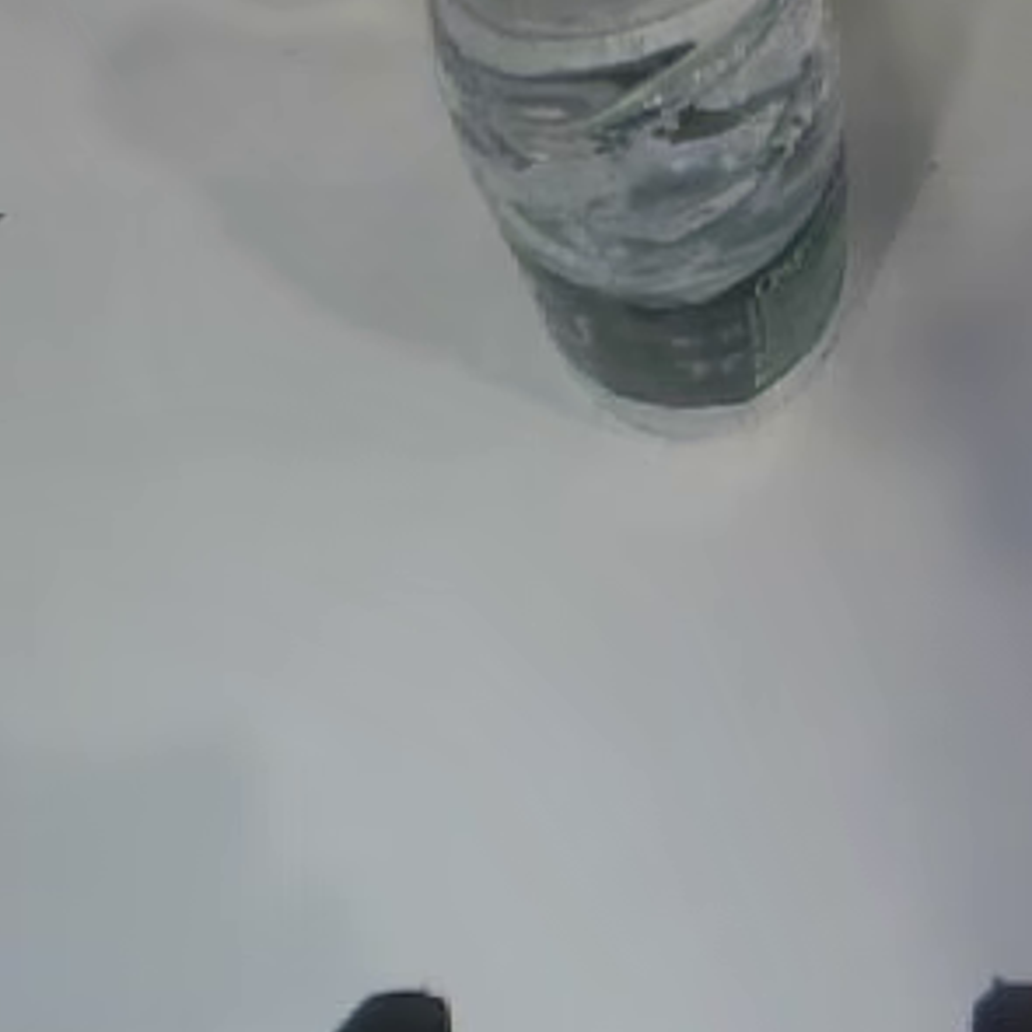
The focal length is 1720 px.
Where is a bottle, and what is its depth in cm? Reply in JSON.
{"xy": [627, 26], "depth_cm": 21.2}
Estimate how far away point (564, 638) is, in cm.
34.2
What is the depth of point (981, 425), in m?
0.341
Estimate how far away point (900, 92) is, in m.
0.356
